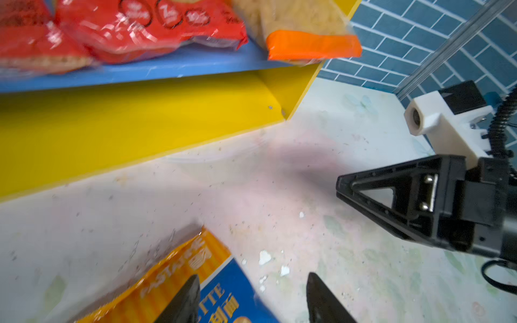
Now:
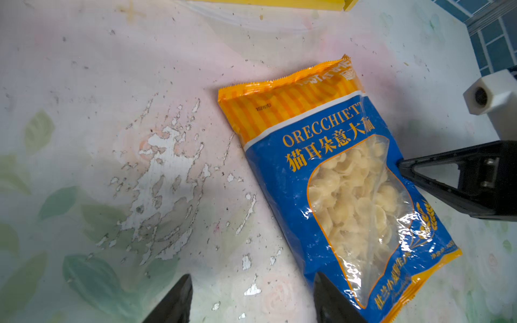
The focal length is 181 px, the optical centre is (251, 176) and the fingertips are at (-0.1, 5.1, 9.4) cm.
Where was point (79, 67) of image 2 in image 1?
[86, 232]
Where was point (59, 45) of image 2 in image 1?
[73, 219]
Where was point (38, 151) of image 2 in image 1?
[52, 309]
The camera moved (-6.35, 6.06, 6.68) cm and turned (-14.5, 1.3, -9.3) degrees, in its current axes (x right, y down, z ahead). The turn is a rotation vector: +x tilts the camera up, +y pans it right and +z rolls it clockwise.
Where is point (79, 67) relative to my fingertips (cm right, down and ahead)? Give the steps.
In image 1: (86, 232)
Lens distortion: small, but non-square pixels can throw off triangulation
Estimated depth ~ 15.7 cm
Right of the camera ~ -14.8 cm
Down from the camera ~ -8.8 cm
From the fingertips = (right, down, depth) - fingertips = (-14.8, -8.8, 15.7) - (-0.1, 5.1, 9.4) = (-14.7, -13.9, 6.3) cm
Between the fingers? no
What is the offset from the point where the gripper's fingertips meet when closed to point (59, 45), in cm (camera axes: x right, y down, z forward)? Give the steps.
In image 1: (73, 219)
Lens distortion: small, but non-square pixels can throw off triangulation
Estimated depth ~ 15.5 cm
Right of the camera ~ -16.3 cm
Down from the camera ~ -10.5 cm
From the fingertips = (right, down, depth) - fingertips = (-16.3, -10.5, 15.5) - (-0.1, 5.1, 9.4) = (-16.2, -15.6, 6.1) cm
Between the fingers? no
